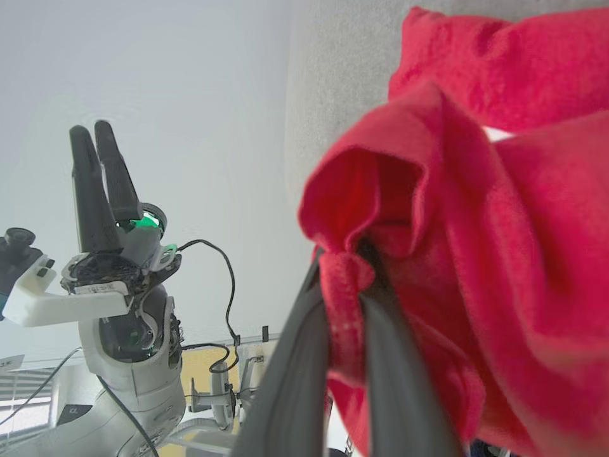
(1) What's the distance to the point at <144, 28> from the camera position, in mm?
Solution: Around 561 millimeters.
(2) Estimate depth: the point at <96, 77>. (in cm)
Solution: Around 58.6 centimeters.
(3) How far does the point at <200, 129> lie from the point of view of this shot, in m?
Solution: Around 0.645 meters.
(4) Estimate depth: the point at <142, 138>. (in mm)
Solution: Around 642 millimeters.
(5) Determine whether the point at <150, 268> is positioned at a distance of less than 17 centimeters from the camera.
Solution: No.
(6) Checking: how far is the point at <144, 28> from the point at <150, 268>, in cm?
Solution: Around 50.4 centimeters.
